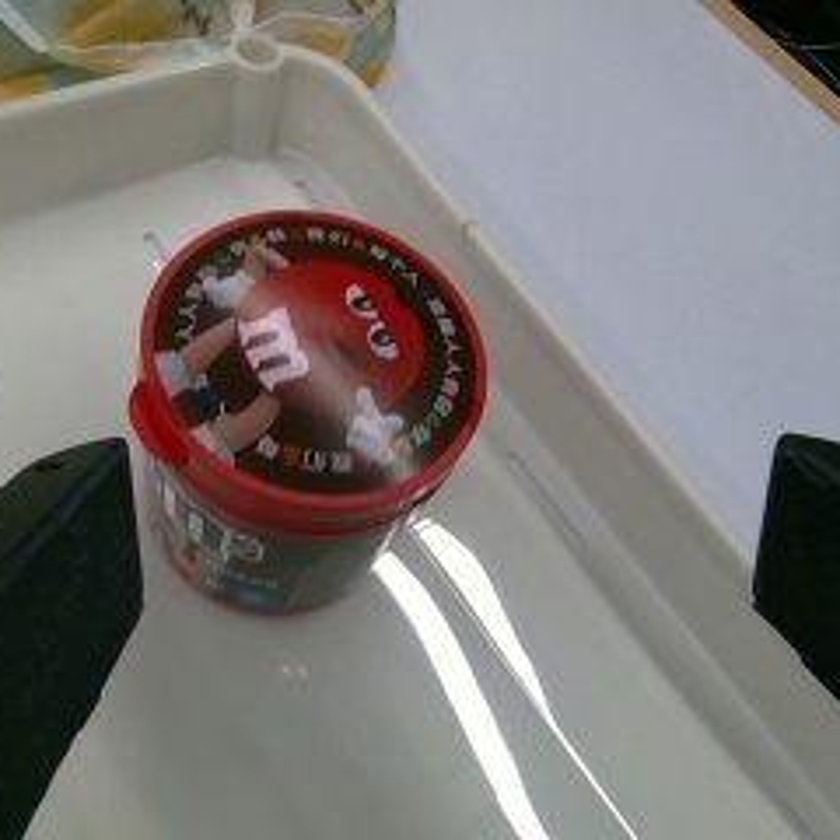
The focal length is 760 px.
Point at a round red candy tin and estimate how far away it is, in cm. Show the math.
Pixel: (306, 400)
Edges: (155, 291), (412, 507)
Size in pixels = √((412 - 155)² + (507 - 291)²) = 336 px
Physical size ≈ 5.9 cm
Distance from the camera = focal length × physical size / size in pixels = 760 × 5.9 / 336 = 13.3 cm
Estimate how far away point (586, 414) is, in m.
0.212
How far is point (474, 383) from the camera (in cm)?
14.2
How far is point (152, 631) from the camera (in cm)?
18.5
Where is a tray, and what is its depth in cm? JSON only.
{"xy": [544, 691], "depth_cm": 20.2}
